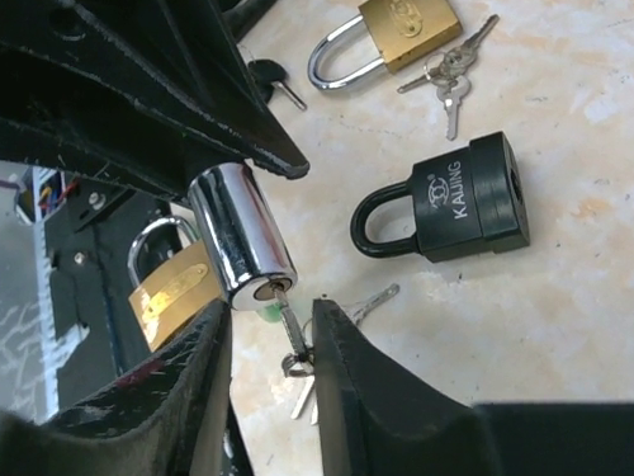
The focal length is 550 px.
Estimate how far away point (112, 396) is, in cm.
8.2
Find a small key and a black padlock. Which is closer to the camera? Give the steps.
Small key: at (453, 93), depth: about 31.8 cm
Black padlock: at (463, 185), depth: about 26.0 cm
Comparison: 26.0 < 31.8
Closer: black padlock
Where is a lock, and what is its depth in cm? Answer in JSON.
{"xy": [407, 17], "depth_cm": 34.5}
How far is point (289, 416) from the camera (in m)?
0.283
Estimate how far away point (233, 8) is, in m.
0.471
